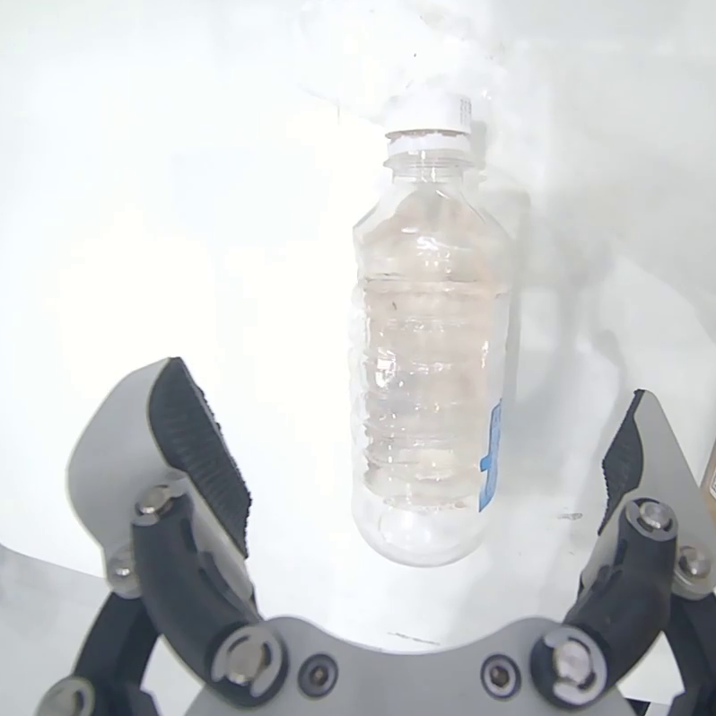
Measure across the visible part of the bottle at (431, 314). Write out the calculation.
Physical span ≈ 17.4 cm
Edges: (428, 565), (434, 93)
Span in pixels = √((434 − 428)² + (565 − 93)²) = 472 px
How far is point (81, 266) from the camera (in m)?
0.220
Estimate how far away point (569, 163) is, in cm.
17.4
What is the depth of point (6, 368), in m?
0.253
